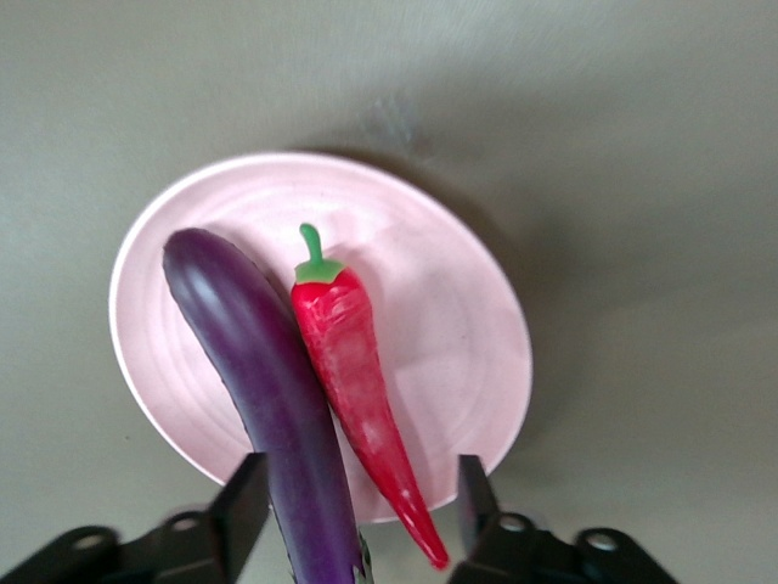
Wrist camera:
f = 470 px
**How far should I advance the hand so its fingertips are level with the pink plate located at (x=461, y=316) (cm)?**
Estimated 5.3 centimeters.

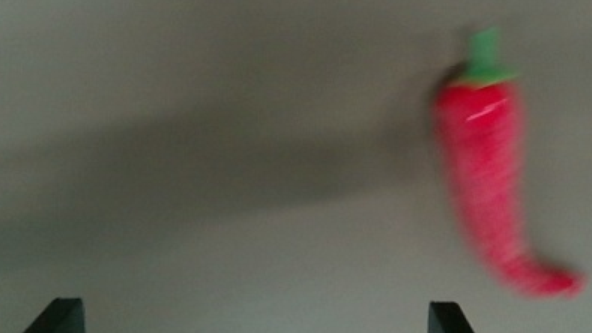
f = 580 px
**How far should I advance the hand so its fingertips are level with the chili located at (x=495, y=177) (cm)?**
Estimated 8.5 centimeters.

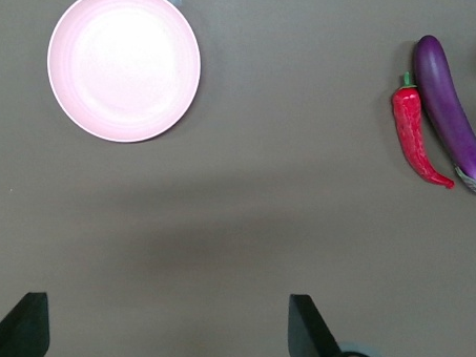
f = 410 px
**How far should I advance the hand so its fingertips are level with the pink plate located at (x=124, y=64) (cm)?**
Estimated 38.6 centimeters.

